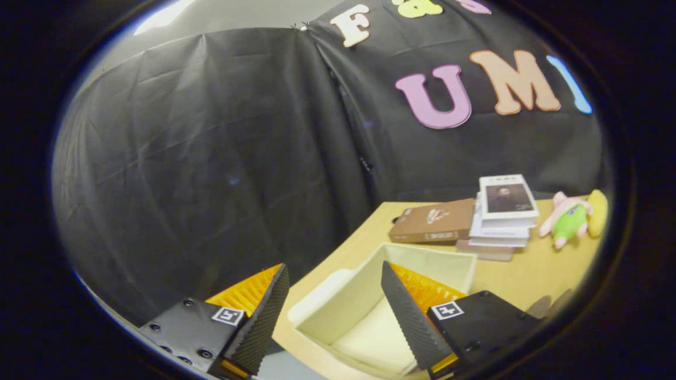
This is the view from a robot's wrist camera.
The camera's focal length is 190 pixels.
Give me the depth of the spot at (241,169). Roughly 648 millimeters.
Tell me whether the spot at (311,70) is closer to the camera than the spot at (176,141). no
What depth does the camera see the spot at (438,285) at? It's 95 millimeters away.
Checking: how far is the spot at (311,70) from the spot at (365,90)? Around 338 millimeters, point to point.
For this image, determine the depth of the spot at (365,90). Close to 884 millimeters.
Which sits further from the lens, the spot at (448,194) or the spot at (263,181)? I think the spot at (448,194).
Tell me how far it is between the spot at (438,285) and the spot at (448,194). 881 millimeters or so.
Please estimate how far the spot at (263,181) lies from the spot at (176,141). Estimated: 405 millimeters.
